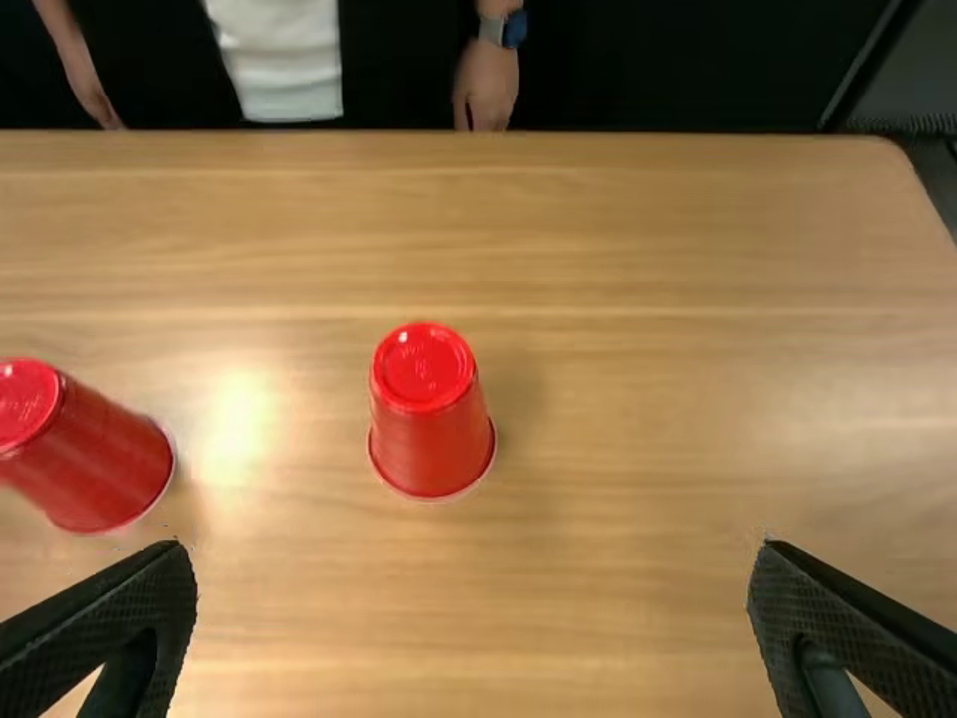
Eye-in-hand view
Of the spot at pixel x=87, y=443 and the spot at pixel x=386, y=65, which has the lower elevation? the spot at pixel x=386, y=65
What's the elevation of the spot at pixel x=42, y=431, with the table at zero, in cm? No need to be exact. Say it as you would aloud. eleven centimetres
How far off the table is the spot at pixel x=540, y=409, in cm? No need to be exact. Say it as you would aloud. zero centimetres
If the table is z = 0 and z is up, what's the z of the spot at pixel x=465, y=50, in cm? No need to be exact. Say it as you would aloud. five centimetres
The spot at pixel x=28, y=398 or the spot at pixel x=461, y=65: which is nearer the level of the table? the spot at pixel x=461, y=65
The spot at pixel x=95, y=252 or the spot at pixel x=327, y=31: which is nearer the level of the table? the spot at pixel x=95, y=252
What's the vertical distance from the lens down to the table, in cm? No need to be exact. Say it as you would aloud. forty-one centimetres
